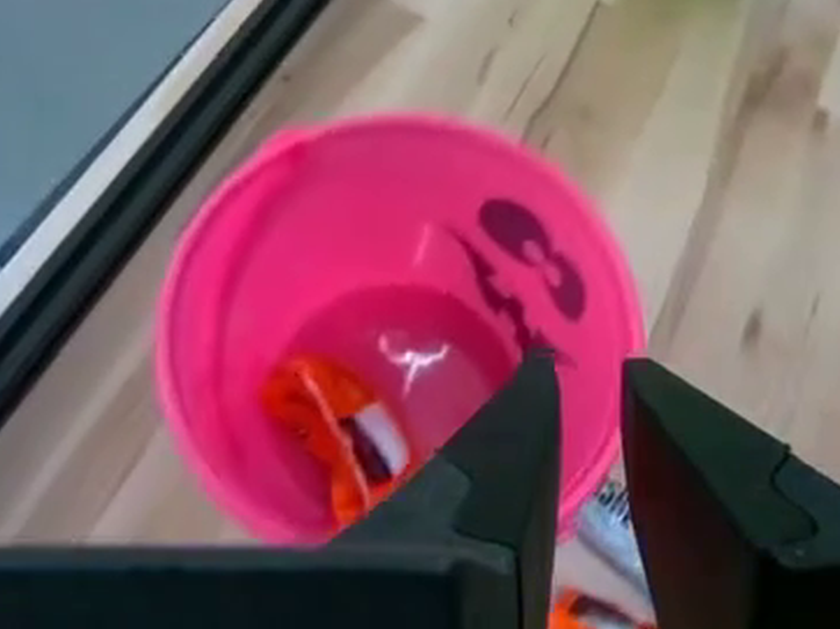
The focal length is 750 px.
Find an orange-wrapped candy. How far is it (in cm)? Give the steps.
Position in the image: (319, 400)
Endpoints: (307, 449), (383, 404)
Apparent size = sqrt((383 - 307)^2 + (449 - 404)^2) = 88 px
Actual size ≈ 3.4 cm
Depth = focal length * actual size / apparent size = 750 * 3.4 / 88 = 29.0 cm
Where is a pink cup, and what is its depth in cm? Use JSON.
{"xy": [395, 249], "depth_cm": 31.3}
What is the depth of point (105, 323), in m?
0.32
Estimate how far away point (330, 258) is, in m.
0.30
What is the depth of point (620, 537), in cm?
31.7
